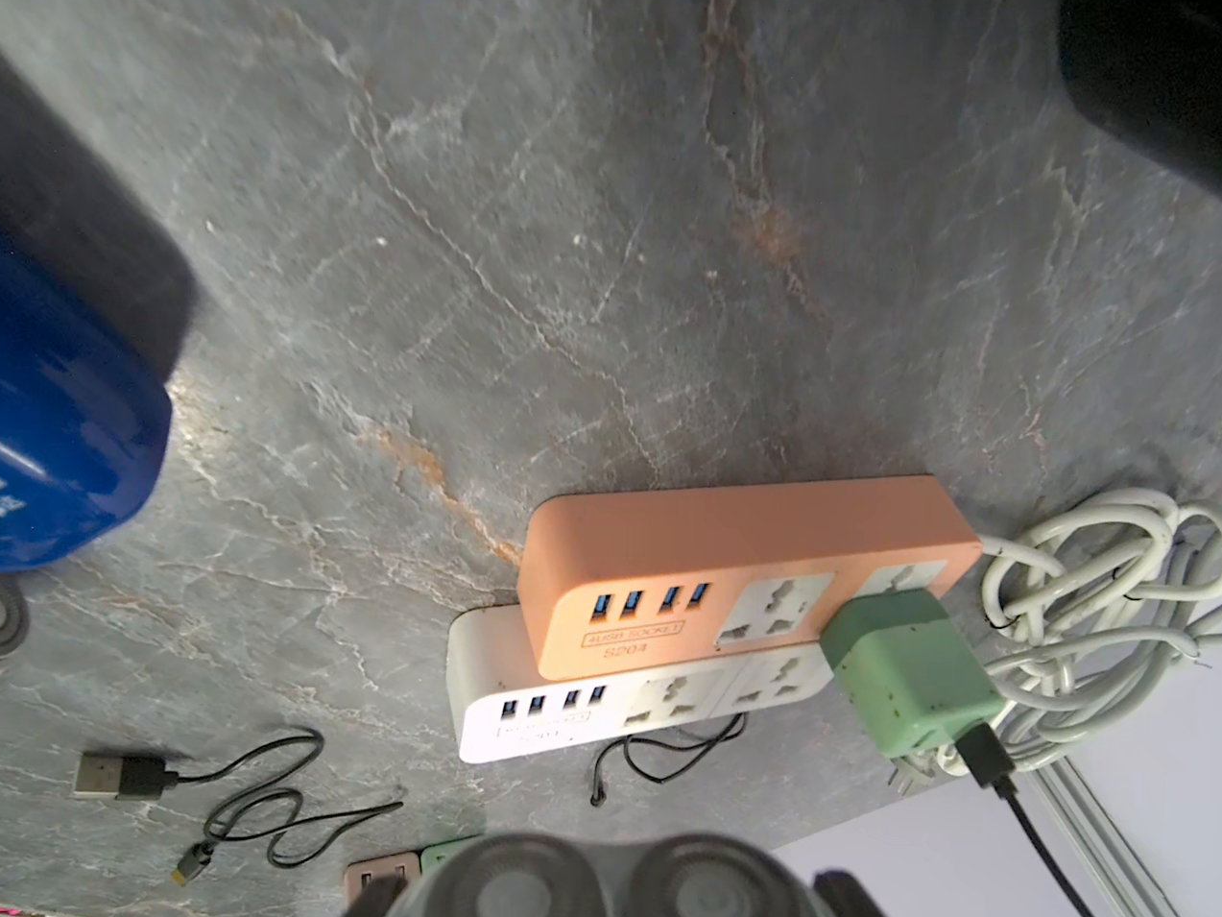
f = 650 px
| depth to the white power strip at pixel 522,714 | 22 centimeters |
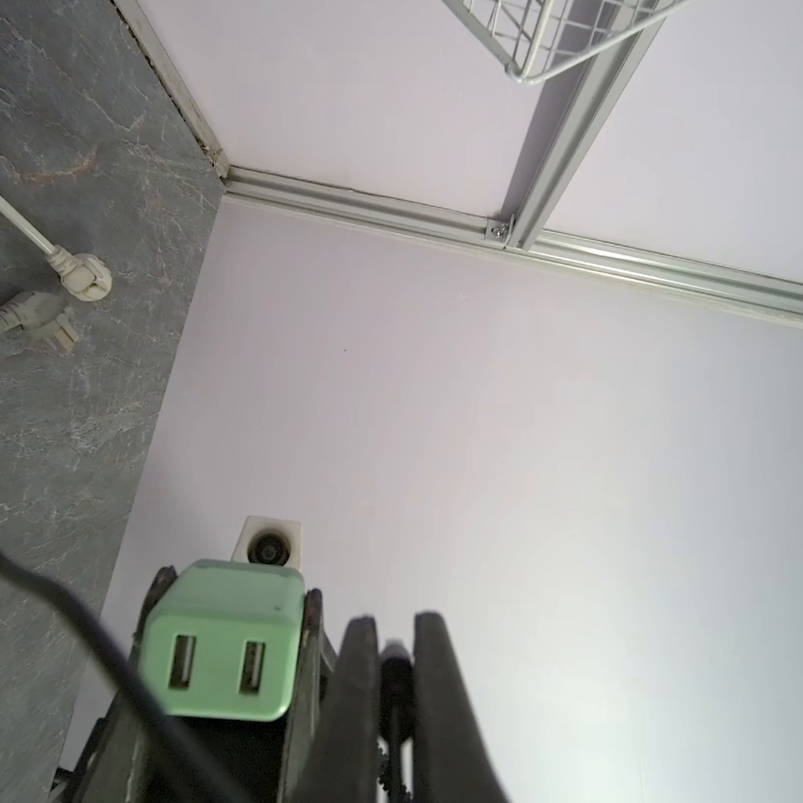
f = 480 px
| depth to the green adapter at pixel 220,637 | 12 centimeters |
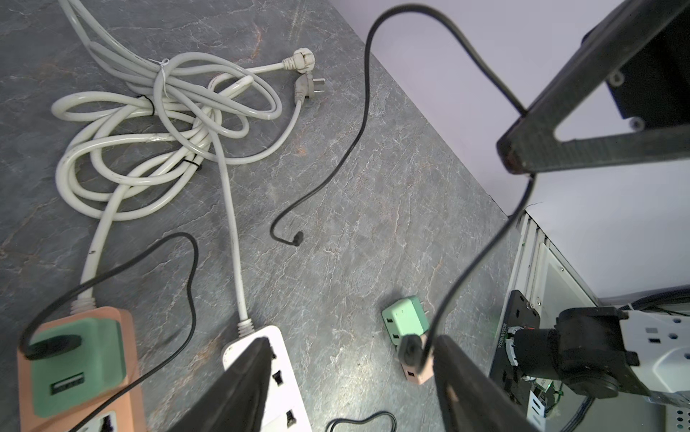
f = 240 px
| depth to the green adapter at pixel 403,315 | 29 centimeters |
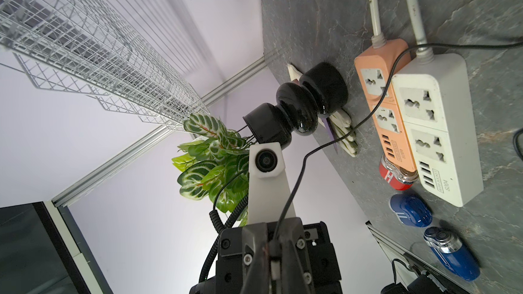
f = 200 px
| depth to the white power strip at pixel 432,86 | 17 centimeters |
